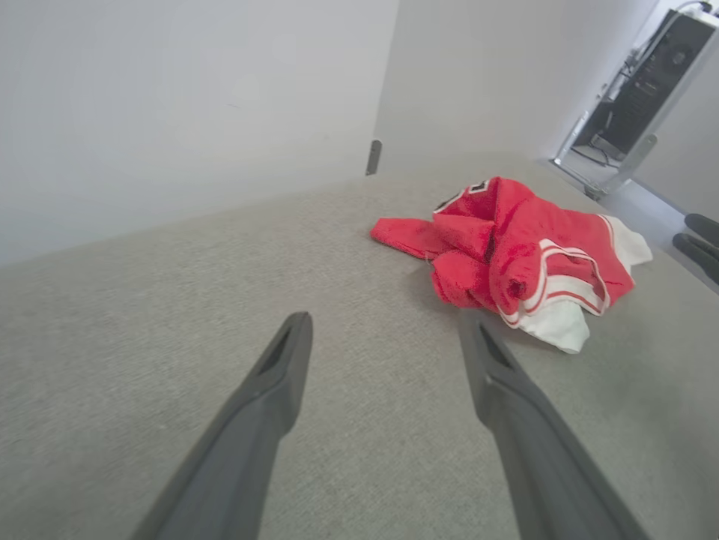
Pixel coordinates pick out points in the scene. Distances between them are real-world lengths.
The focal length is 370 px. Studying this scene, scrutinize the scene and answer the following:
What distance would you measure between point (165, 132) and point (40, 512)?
1.295 ft

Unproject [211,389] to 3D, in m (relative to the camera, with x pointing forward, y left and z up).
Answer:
(0.249, 0.096, -0.078)

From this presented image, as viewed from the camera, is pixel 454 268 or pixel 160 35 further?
pixel 160 35

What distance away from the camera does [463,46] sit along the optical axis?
2.286ft

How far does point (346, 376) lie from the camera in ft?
0.891

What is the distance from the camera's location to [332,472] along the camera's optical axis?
0.749 ft

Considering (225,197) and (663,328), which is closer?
(663,328)

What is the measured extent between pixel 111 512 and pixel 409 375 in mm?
192

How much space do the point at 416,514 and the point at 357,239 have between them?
0.800 feet

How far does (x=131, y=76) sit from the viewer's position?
0.392 m

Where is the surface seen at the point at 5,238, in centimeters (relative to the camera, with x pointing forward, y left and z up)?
(41.1, 38.3, 3.4)

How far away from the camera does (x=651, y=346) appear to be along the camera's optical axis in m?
0.369

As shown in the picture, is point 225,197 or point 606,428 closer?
point 606,428

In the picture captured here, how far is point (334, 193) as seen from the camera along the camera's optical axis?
0.441 metres

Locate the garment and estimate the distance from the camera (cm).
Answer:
(520, 247), 28.7 cm

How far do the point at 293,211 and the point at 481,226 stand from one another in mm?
204

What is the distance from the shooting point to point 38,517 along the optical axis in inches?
7.48

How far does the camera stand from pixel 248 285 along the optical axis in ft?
1.039
